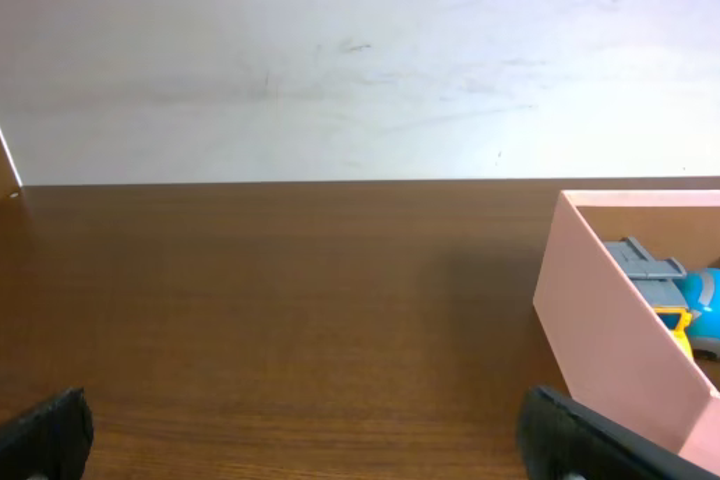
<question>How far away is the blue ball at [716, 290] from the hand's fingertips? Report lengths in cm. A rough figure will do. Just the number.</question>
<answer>33</answer>
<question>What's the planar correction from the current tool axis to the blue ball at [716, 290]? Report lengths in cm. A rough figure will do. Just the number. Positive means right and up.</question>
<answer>26, -8</answer>
